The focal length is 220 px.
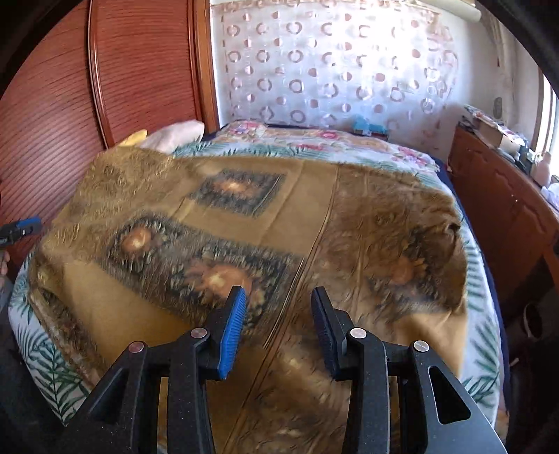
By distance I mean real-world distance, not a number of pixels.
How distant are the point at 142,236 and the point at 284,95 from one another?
6.704 feet

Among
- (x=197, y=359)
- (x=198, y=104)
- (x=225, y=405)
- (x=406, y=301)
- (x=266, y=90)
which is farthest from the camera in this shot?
(x=266, y=90)

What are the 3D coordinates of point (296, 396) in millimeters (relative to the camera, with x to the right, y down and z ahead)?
(9, 88, 98)

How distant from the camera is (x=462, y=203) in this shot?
4.127 ft

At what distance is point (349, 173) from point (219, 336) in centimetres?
25.3

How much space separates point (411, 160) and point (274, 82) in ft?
4.649

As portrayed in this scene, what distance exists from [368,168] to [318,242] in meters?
0.153

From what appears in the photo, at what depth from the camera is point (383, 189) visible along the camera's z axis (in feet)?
0.738

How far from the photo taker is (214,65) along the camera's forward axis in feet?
5.330

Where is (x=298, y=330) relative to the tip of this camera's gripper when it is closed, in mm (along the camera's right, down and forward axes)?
(11, 22, 2)

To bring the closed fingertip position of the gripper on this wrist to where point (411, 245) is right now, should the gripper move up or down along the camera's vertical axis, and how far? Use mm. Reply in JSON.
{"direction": "up", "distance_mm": 31}

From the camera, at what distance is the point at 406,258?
15.3cm

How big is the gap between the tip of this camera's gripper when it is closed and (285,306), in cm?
1.8

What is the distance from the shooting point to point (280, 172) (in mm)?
278

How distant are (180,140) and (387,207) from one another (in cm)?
43.4

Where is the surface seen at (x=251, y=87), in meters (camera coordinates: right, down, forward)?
(-0.281, -1.476, 1.734)

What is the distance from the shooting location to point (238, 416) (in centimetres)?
9.1

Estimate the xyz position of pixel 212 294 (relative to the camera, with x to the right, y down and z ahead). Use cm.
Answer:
(-4.9, 4.0, 14.8)

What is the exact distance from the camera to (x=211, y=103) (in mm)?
1841

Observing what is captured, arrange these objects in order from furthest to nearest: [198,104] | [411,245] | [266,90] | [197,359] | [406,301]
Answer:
[266,90], [198,104], [411,245], [406,301], [197,359]

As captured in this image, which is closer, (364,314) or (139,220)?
(364,314)

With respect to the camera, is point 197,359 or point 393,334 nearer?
point 197,359

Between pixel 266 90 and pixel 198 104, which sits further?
pixel 266 90

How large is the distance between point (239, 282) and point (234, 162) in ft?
0.684

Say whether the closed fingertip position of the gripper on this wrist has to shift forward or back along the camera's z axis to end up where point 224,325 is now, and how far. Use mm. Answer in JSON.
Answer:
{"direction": "back", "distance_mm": 45}

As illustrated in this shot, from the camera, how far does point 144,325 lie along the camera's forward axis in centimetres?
13.1

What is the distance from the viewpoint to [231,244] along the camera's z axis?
0.187 m
